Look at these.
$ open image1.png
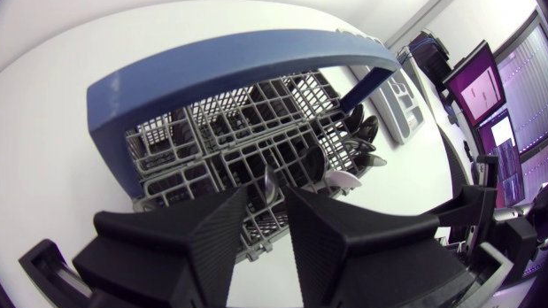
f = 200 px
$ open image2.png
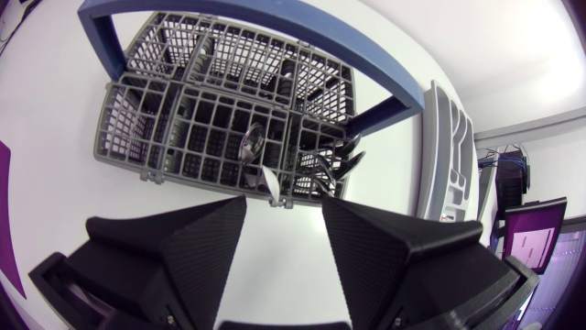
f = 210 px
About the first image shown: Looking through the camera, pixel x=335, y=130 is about 19.4 cm away.
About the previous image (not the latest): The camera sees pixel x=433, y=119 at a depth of 71.7 cm.
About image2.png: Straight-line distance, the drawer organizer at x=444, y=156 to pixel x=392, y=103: 42.0 cm.
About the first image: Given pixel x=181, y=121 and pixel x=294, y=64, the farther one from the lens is pixel x=181, y=121.
